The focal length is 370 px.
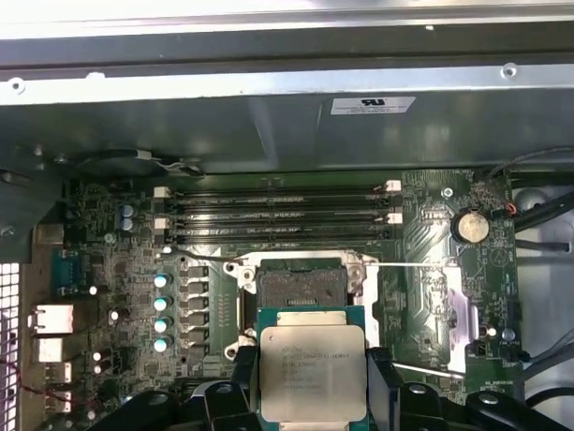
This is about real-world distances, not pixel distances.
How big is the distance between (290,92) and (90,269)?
0.210 metres

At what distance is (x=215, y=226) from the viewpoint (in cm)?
24.8

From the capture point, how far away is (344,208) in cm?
24.6

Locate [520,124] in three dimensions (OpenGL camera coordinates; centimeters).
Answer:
(10.3, 4.0, -16.3)

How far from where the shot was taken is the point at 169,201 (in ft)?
0.791

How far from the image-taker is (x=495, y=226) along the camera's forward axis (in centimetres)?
24.5

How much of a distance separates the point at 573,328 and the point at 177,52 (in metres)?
0.298

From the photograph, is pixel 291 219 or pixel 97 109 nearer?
pixel 97 109

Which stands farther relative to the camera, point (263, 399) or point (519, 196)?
point (519, 196)

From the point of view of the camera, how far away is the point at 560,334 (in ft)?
0.822

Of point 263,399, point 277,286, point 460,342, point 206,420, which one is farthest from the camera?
point 277,286

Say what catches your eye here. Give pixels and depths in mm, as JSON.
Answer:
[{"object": "motherboard", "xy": [432, 233], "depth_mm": 245}, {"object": "cpu", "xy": [312, 374], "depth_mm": 150}]

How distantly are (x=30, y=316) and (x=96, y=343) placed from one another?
0.045 m

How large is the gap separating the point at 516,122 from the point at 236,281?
0.179 meters

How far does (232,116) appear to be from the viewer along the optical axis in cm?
14.8

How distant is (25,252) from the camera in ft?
0.714

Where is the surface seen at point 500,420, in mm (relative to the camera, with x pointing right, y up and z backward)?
(56, -54, -96)

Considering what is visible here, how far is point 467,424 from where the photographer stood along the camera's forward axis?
0.337 ft
